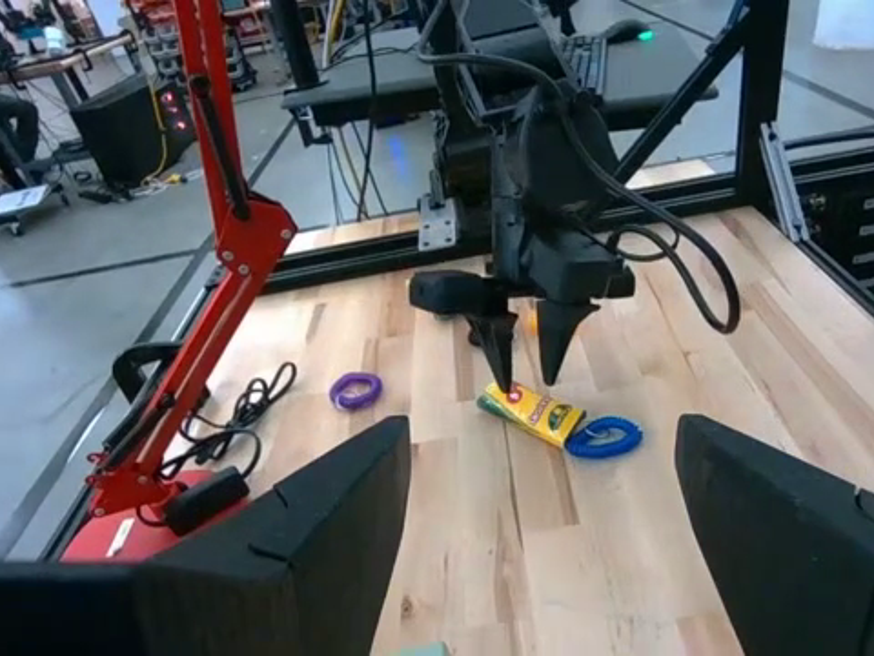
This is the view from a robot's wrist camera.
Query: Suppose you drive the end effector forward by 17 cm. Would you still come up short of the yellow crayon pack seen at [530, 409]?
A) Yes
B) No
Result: A) Yes
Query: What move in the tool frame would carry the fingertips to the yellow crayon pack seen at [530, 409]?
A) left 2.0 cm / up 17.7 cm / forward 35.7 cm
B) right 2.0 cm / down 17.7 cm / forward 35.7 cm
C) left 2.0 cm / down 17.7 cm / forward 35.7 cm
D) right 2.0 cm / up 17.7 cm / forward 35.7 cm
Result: B) right 2.0 cm / down 17.7 cm / forward 35.7 cm
